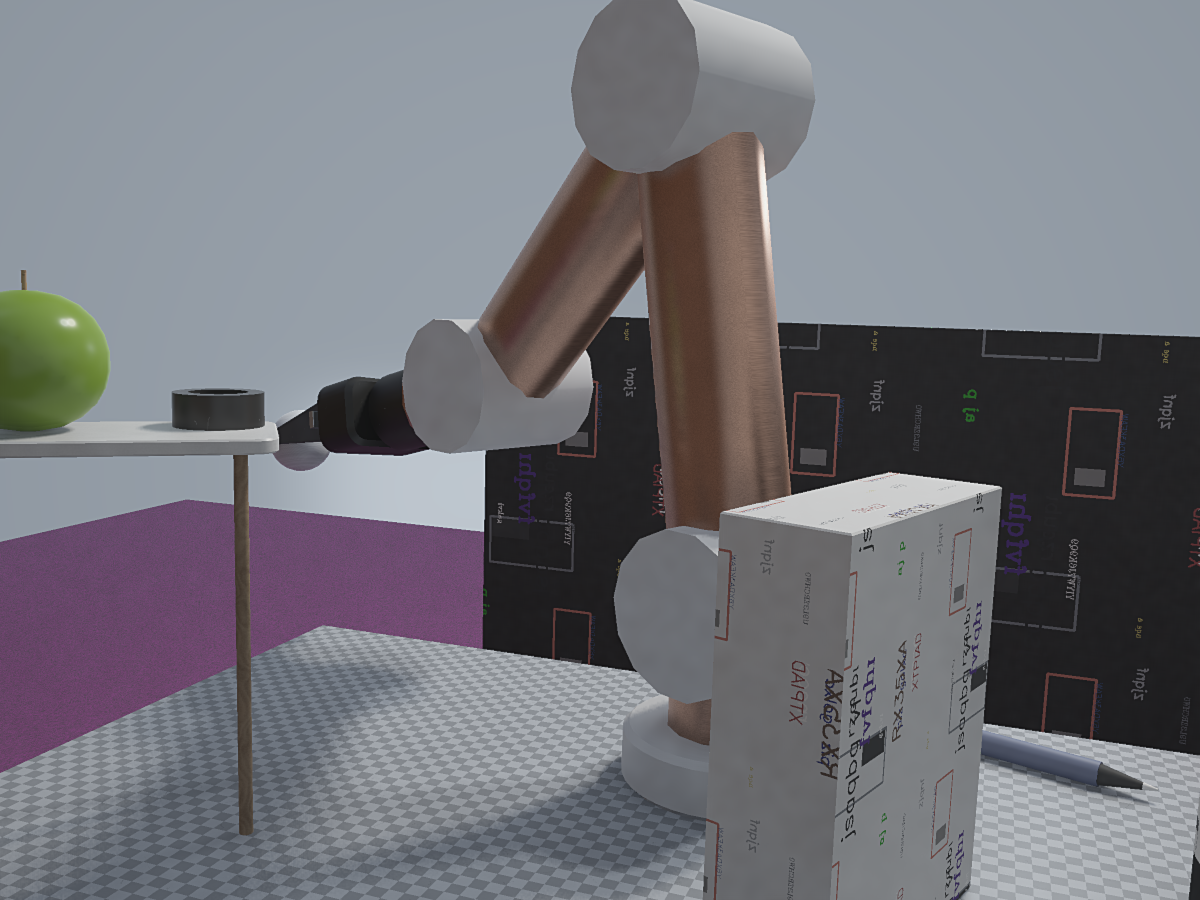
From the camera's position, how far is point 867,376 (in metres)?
1.121

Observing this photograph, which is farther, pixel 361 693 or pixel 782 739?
pixel 361 693

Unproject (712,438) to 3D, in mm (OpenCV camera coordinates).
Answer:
(64, -7, 626)

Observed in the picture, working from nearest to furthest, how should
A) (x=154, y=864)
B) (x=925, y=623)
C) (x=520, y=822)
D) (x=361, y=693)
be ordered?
(x=925, y=623)
(x=154, y=864)
(x=520, y=822)
(x=361, y=693)

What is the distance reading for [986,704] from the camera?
44.02 inches

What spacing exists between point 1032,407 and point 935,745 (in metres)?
0.658

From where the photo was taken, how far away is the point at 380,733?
0.732 meters

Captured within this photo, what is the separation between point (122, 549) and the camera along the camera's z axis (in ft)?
16.925

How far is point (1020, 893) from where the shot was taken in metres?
0.554

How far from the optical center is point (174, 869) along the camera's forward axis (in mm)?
553

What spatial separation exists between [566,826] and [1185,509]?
730 mm

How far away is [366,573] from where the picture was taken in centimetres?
484.7

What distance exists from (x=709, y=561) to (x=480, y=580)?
13.945 ft

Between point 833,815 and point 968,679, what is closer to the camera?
point 833,815

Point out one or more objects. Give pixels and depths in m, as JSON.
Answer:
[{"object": "marker", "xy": [1057, 762], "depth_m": 0.690}, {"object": "box", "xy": [850, 691], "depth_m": 0.421}]

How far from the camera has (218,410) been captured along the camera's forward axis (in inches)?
23.10

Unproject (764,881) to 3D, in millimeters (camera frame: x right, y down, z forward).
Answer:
(67, 176, 445)

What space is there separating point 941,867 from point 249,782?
358 mm
